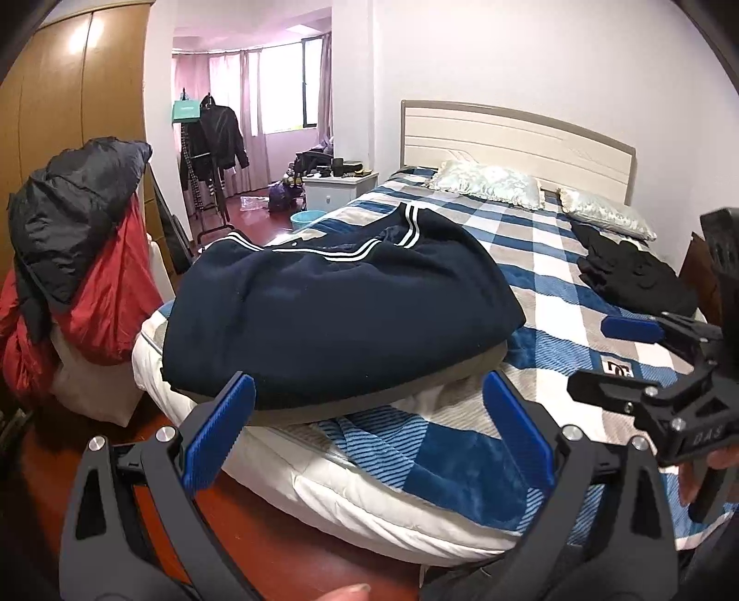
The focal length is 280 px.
Operator: Give the 3D distance separating the surface at x=386, y=420 and the surface at x=257, y=163. (in meters)
Robot: Best guess: 4.382 m.
Operator: Give the 3D distance separating the surface at x=495, y=80 and the surface at x=427, y=519. (in meters)
Robot: Best guess: 2.225 m.
Operator: Give the 3D distance separating the surface at x=161, y=224 and the surface at x=438, y=362. (in meters)
Robot: Best guess: 1.933 m.
Operator: Distance from camera: which is greater, the surface at x=386, y=420 or the surface at x=498, y=473?
Robot: Farther: the surface at x=386, y=420
Operator: I want to know how far the surface at x=161, y=224 is from the camera. (in meters)
Robot: I'd estimate 1.464 m.
Operator: ok so the surface at x=427, y=519 and the surface at x=495, y=80, which one is further away from the camera in this shot
Robot: The surface at x=495, y=80, by depth.
Operator: If I'm looking through this camera, how far away is the surface at x=257, y=163, in meters?
Robot: Around 3.722 m.
